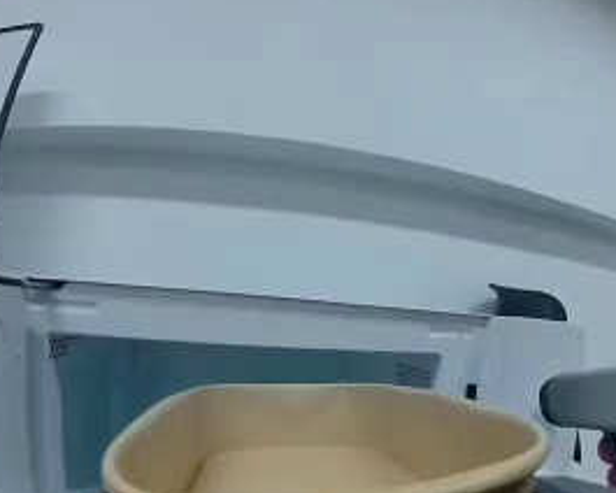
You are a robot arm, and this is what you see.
### Pick the farther one: the point at <600, 189> or the point at <168, 98>.
[A] the point at <600, 189>
[B] the point at <168, 98>
[A]

### Estimate the true distance between the point at <233, 126> and the point at <484, 70>.
[A] 89 centimetres
[B] 59 centimetres
[A]

### How far back from the lens is the point at <233, 126>?
[A] 13 centimetres
[B] 95 centimetres
[C] 25 centimetres
[D] 49 centimetres
[B]

### Checking: how far is the point at <366, 217> from my camera right now?
[A] 109 centimetres
[B] 194 centimetres
[A]

### Please tell me the depth of the point at <484, 70> as seen from the camera.
[A] 114 centimetres
[B] 64 centimetres
[A]

### How far is the point at <94, 129> from me, looking through this camera?
[A] 186 centimetres
[B] 45 centimetres
[C] 91 centimetres
[D] 379 centimetres
[C]

### If you stretched a string from the point at <168, 98> straight to the point at <600, 189>, how long would it be?
[A] 152 centimetres
[B] 288 centimetres
[A]

